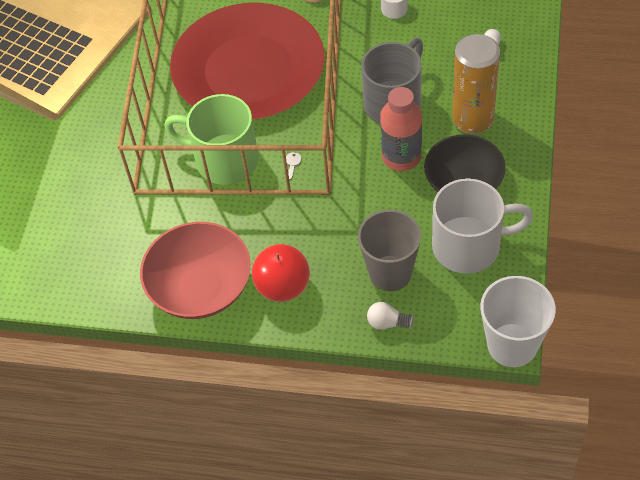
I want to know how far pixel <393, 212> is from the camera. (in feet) 4.5 ft.
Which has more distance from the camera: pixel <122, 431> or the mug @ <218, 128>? The mug @ <218, 128>.
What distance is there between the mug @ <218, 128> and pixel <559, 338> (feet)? 3.7 ft.
